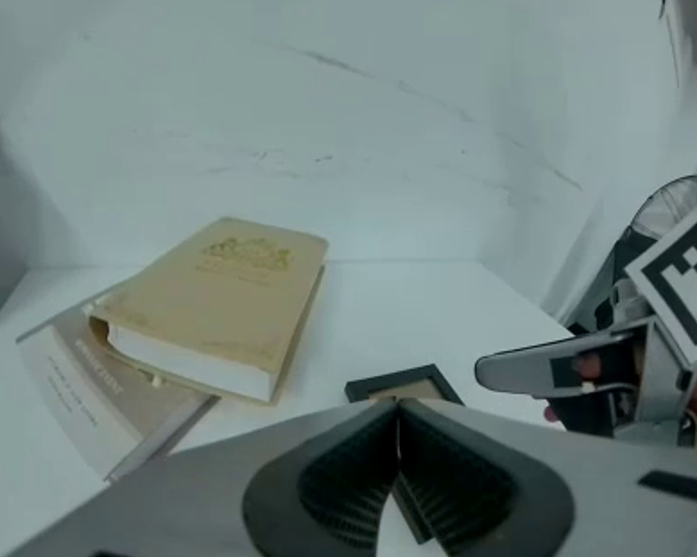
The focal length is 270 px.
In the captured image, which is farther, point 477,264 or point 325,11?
point 477,264

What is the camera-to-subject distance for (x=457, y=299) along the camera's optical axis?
0.469 m

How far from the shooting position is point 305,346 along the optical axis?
0.312m

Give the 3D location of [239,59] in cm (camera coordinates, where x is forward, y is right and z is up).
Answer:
(26.0, -13.9, 25.3)

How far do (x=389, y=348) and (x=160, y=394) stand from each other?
0.247 metres

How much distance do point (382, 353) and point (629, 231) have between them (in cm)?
209.6

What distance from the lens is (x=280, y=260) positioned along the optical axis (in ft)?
0.947

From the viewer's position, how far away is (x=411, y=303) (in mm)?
428

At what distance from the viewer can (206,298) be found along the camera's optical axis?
21.8cm

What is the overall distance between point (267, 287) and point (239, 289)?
0.025m

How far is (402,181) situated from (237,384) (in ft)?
1.296

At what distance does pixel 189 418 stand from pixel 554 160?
0.901m

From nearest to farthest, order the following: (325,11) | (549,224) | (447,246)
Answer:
(325,11) → (447,246) → (549,224)

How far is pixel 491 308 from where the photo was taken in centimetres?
46.9

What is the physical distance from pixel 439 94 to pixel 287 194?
295 mm

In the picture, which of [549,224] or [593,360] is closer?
[593,360]

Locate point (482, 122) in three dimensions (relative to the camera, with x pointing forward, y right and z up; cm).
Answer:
(42.6, 24.9, 30.0)

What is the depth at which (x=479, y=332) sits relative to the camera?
0.400 metres

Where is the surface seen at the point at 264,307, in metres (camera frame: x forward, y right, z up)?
(0.223, -0.070, -0.024)

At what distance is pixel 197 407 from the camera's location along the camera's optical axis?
0.221m

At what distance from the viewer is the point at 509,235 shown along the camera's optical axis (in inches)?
26.15

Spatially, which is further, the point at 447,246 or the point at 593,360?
the point at 447,246

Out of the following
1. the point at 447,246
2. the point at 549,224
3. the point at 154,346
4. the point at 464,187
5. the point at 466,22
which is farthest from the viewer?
the point at 549,224
